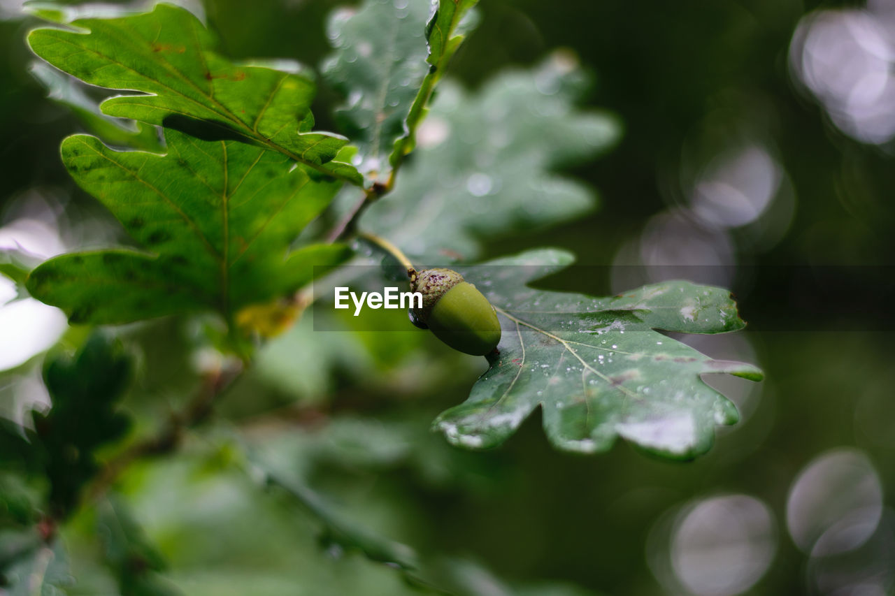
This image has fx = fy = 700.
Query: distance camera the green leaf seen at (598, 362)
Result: 14.4 cm
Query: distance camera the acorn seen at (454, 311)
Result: 14.9 cm
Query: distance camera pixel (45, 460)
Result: 21.0 cm
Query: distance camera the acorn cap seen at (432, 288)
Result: 15.4 cm
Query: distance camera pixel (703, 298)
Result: 15.2 cm
